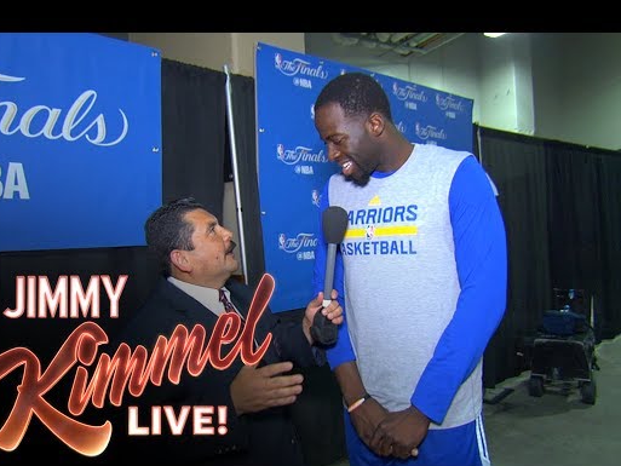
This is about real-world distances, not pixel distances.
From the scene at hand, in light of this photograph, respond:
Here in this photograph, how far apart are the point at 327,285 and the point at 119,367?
0.72 m

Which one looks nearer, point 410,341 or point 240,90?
point 410,341

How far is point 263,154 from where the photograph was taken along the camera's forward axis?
8.14ft

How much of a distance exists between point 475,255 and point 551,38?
13817 mm

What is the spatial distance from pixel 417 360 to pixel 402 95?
237 centimetres

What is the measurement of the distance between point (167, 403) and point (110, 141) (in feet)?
3.78

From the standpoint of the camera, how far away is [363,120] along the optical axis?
133 centimetres

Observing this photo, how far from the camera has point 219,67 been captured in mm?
2938

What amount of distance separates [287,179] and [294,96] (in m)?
0.46

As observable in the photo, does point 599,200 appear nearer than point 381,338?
No

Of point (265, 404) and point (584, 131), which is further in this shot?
point (584, 131)

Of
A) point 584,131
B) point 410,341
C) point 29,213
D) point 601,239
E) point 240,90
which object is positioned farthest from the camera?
point 584,131

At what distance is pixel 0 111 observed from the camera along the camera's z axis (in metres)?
1.79

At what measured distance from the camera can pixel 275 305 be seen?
8.12ft

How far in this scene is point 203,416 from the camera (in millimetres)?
1434

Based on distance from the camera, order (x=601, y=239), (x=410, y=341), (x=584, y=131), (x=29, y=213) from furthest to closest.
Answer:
(x=584, y=131), (x=601, y=239), (x=29, y=213), (x=410, y=341)

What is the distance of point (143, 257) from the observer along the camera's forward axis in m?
2.18

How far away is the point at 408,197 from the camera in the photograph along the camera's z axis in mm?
1278

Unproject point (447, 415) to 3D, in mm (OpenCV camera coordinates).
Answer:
(381, 509, 1252)

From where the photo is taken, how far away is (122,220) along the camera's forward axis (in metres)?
2.03

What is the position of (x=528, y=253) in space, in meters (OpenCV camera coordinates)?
(2.34, 0.22, 4.85)

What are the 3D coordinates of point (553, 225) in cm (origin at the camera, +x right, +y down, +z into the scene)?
(284, -8, 527)

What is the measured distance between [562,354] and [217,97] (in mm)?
3461
